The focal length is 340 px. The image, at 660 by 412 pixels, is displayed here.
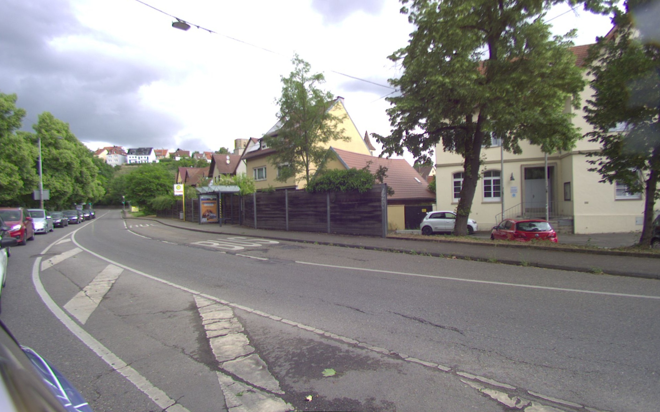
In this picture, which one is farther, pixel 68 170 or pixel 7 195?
pixel 68 170

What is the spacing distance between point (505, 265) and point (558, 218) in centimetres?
1531

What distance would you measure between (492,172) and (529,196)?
13.5ft

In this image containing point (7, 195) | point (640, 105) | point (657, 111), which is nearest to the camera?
point (640, 105)

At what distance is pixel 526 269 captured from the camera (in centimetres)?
751

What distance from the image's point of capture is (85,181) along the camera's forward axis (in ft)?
195

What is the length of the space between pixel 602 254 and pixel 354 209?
812cm

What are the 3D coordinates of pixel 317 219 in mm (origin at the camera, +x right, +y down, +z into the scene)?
(-351, 649, 15899)

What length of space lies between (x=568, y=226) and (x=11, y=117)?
163ft

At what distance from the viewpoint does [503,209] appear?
20853mm

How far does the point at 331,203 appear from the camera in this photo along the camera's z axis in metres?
15.3

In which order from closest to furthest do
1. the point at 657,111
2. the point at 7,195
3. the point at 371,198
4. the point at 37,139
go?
the point at 657,111 < the point at 371,198 < the point at 7,195 < the point at 37,139

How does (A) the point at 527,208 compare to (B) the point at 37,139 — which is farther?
(B) the point at 37,139

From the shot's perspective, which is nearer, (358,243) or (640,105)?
(640,105)

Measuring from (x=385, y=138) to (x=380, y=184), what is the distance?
2201 mm

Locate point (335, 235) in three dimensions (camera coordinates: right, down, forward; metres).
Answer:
(0.45, 1.31, 15.03)

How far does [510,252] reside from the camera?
9.02m

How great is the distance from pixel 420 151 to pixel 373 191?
9.57 feet

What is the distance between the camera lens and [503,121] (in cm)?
1406

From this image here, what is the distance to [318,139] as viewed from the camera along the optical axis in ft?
56.5

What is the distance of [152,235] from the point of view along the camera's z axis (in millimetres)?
21043

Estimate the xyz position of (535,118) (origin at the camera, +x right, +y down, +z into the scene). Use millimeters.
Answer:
(8446, -3392, 13793)

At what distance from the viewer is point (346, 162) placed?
2886cm
